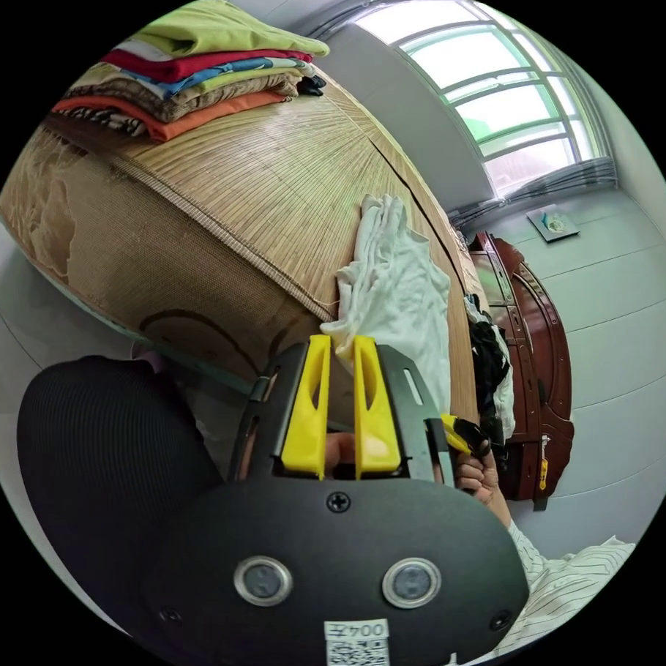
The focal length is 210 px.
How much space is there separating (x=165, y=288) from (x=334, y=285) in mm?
303

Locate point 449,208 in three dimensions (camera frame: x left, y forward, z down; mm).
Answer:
(-2516, 3610, -2745)

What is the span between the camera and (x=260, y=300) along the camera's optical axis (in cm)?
31.1

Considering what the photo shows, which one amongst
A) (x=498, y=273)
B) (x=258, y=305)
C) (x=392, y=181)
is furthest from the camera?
(x=498, y=273)

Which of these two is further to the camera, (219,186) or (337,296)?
(337,296)

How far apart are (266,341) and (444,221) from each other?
3253 millimetres

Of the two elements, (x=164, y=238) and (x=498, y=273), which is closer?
(x=164, y=238)

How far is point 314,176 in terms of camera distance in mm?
451

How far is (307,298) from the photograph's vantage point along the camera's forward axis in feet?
1.10

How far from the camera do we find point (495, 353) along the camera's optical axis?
1.42m

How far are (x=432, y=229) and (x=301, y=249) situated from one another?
157.6cm

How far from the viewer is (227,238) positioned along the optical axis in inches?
9.92

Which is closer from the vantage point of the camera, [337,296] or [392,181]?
[337,296]

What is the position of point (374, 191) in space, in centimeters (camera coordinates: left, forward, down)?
(-17.0, 74.3, -59.5)

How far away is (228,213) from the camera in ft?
0.85

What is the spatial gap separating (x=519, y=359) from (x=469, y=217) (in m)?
3.34

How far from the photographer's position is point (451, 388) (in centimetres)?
81.2

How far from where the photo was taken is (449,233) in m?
2.56

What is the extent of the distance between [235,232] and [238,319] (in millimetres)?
142

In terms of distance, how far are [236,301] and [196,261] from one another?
0.288ft

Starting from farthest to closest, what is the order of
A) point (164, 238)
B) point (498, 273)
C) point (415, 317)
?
point (498, 273) → point (415, 317) → point (164, 238)

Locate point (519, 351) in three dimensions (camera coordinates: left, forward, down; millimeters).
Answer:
(-2379, 1983, 210)

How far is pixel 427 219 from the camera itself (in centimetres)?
143.0
